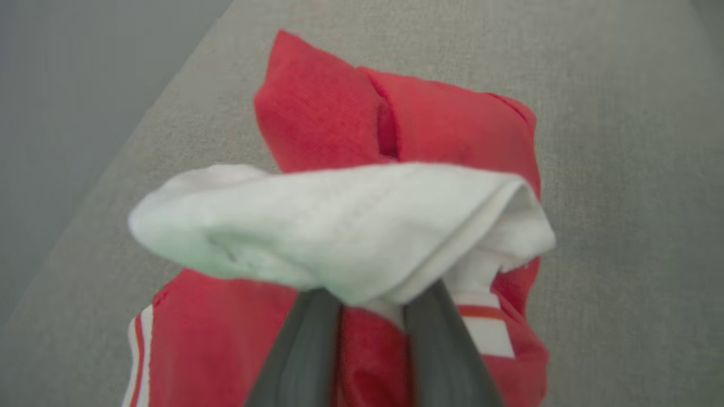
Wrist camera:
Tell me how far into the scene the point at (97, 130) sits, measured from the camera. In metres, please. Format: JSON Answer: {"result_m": 0.382}
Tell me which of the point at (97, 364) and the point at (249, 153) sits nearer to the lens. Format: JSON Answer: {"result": "point at (97, 364)"}
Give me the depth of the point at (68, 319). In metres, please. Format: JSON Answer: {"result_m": 0.163}
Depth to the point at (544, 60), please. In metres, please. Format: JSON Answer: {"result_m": 0.232}
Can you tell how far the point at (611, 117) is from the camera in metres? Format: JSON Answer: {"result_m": 0.200}
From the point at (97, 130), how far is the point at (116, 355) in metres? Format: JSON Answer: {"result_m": 0.383}
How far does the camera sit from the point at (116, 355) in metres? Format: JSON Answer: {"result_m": 0.147}
